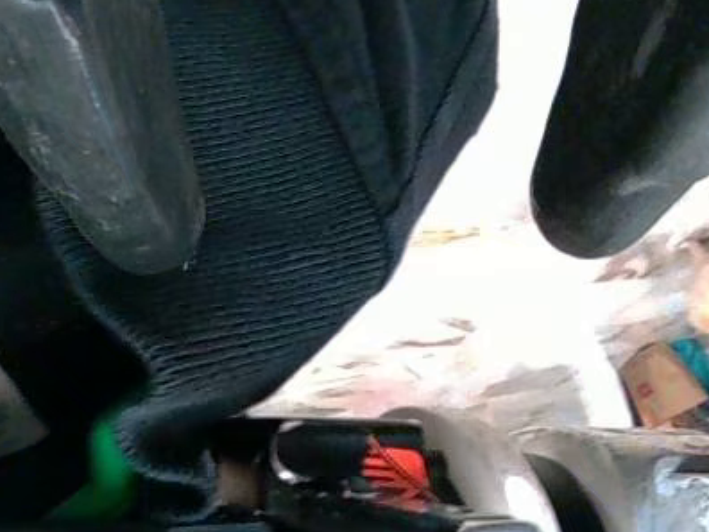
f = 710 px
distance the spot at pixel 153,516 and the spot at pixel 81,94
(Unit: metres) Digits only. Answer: 0.065
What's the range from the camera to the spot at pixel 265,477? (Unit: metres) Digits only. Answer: 0.101
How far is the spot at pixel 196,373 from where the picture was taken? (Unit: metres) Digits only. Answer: 0.099
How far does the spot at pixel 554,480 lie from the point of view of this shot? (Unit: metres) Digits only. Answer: 0.128
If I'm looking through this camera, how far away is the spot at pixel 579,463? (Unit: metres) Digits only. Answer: 0.131
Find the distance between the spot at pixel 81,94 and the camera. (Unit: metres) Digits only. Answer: 0.063
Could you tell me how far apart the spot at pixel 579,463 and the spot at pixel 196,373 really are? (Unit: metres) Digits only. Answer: 0.075
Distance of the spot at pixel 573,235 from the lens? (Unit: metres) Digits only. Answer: 0.104
